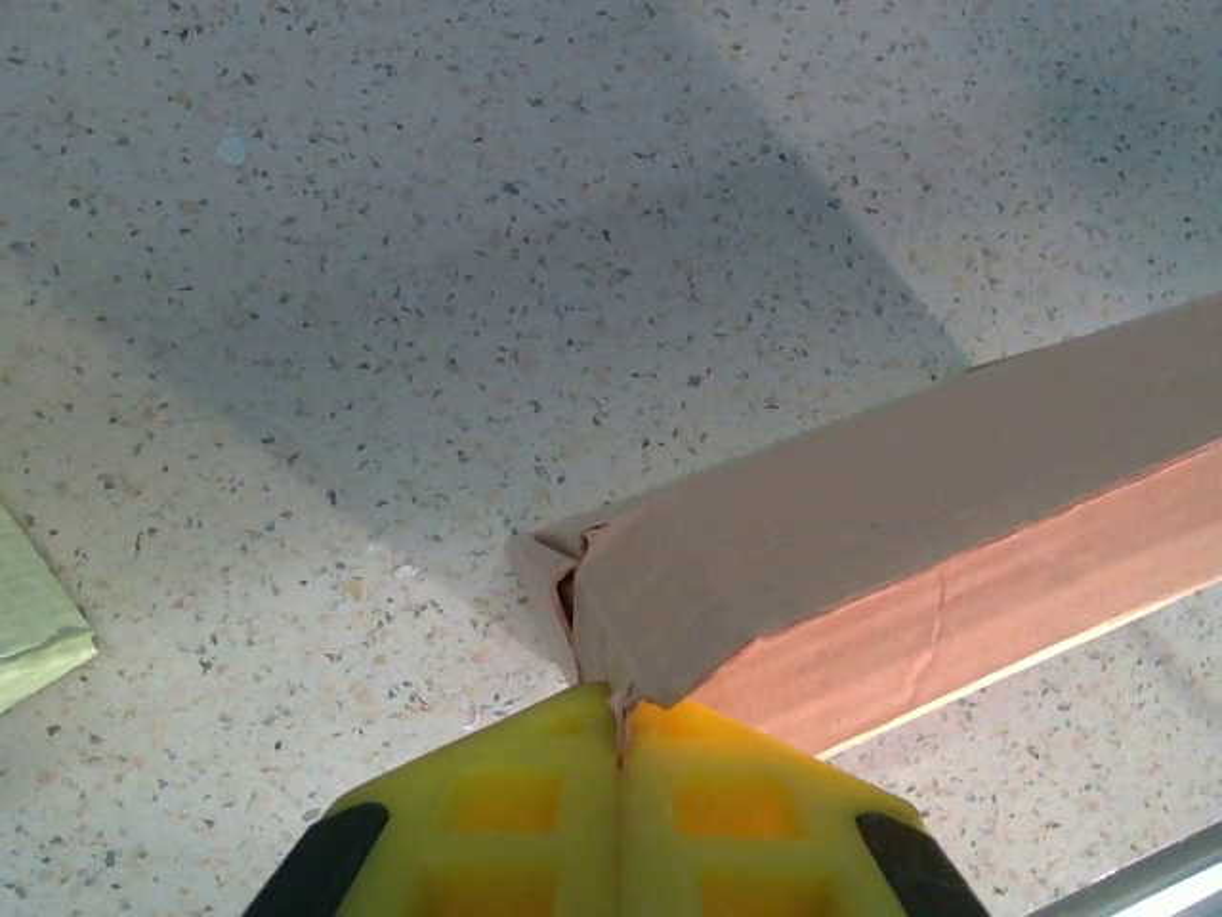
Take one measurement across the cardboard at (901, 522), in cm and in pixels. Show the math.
True span ≈ 4.6 cm
Edges: (861, 412), (964, 692)
Span in pixels = sqrt((964 - 861)^2 + (692 - 412)^2) = 298 px
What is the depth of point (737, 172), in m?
0.219
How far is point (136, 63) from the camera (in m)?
0.190
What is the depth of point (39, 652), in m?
0.158
